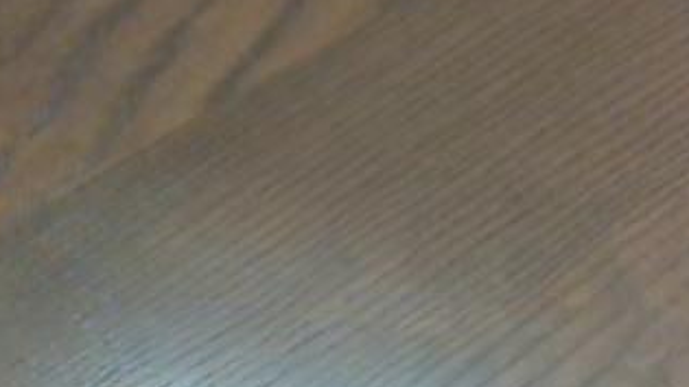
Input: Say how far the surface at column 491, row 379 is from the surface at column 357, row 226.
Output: ~7.4 cm
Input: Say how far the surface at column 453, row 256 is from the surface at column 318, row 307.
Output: ~5.1 cm
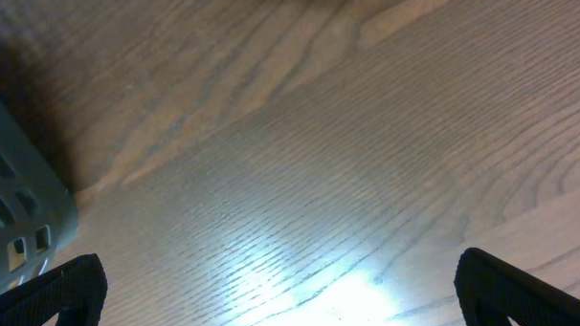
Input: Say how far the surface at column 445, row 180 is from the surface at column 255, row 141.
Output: ~15.7 cm
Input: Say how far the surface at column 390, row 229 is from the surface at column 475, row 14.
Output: ~17.8 cm
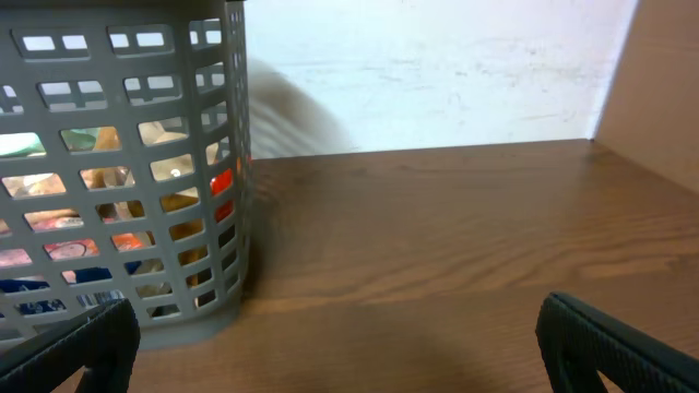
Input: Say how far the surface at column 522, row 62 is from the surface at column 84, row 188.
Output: ~63.0 cm
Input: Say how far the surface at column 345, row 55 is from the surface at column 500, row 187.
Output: ~30.9 cm
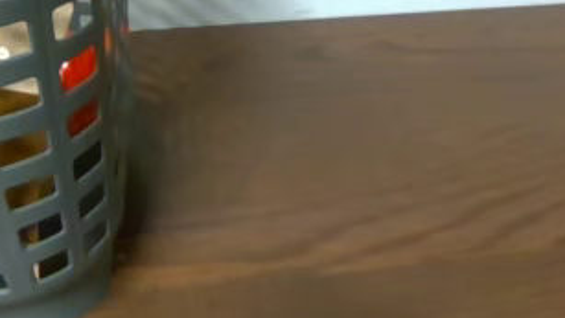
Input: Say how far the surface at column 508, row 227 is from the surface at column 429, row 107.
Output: ~14.0 cm
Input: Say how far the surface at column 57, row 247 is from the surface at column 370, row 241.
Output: ~17.3 cm
